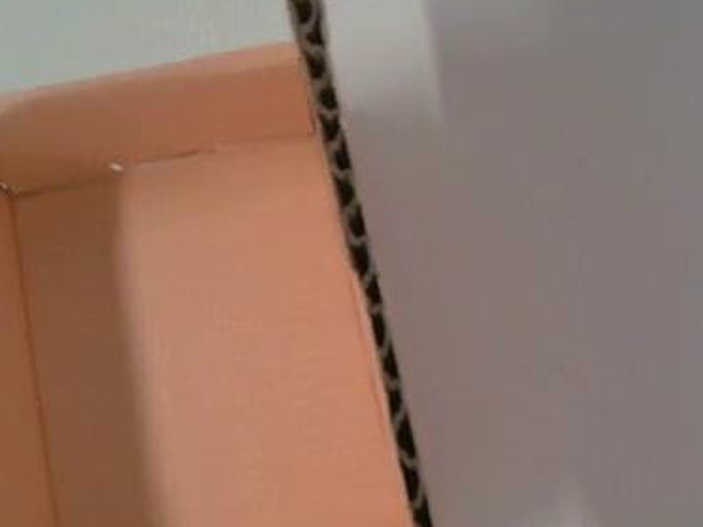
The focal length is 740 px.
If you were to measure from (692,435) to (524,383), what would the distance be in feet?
0.16

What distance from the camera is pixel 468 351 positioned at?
21.0 centimetres

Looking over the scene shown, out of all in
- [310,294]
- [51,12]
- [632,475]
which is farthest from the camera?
[51,12]

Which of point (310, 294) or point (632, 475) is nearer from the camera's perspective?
point (632, 475)

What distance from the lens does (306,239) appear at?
0.23 metres

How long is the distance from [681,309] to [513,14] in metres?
0.10

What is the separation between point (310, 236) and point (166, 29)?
0.308 feet

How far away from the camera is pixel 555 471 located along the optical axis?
19.4cm

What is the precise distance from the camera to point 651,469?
0.611 feet

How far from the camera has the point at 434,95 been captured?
0.758 ft

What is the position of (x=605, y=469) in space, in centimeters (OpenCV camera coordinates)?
(6.9, 5.6, 19.0)

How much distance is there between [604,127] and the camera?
0.696ft

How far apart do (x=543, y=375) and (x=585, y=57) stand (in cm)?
9.6

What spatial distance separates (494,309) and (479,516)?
0.193ft

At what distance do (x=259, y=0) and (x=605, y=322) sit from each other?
0.509ft

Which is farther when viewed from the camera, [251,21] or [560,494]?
[251,21]

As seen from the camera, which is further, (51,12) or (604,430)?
(51,12)

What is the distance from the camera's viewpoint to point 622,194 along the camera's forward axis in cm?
20.6

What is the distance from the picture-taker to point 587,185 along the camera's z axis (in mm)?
210

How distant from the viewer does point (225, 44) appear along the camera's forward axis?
257mm

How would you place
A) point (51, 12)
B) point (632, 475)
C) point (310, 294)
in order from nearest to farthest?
point (632, 475), point (310, 294), point (51, 12)

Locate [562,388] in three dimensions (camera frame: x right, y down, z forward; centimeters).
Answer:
(5.9, 3.5, 19.9)

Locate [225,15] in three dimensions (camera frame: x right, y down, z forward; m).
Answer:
(-0.041, -0.082, 0.260)
